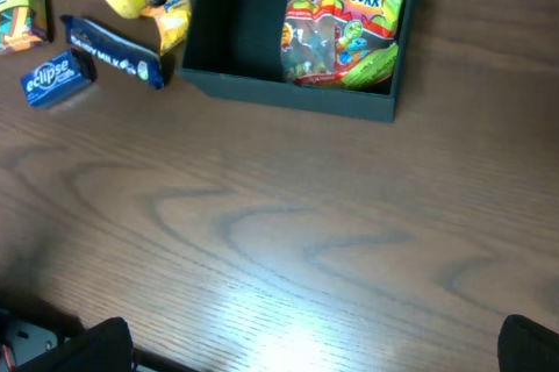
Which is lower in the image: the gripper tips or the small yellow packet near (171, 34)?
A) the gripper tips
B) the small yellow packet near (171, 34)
A)

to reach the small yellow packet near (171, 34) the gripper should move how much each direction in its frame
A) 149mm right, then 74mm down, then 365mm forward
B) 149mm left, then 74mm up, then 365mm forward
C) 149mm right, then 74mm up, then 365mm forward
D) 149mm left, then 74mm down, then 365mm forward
B)

